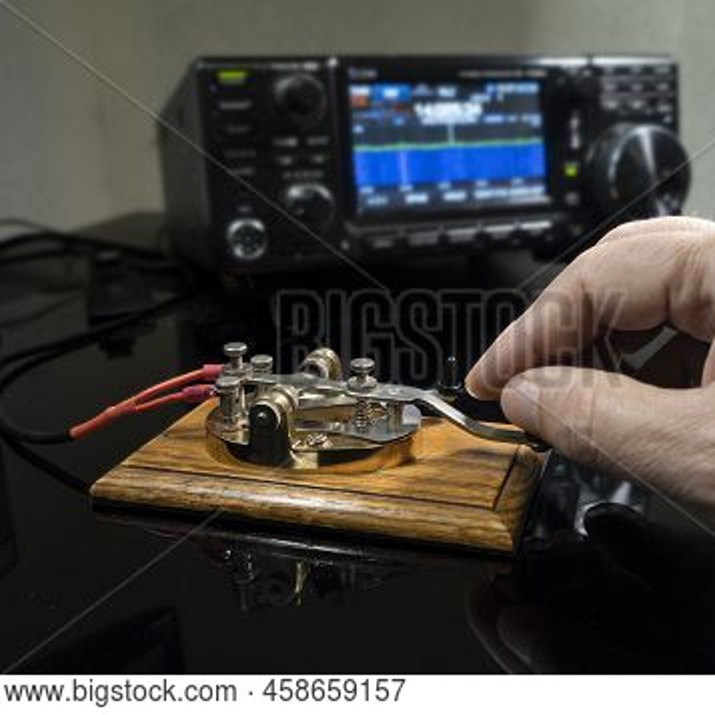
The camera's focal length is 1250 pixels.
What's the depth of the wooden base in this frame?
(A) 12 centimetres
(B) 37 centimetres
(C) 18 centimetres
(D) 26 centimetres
B
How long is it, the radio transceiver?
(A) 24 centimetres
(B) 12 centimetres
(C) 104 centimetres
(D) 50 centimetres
A
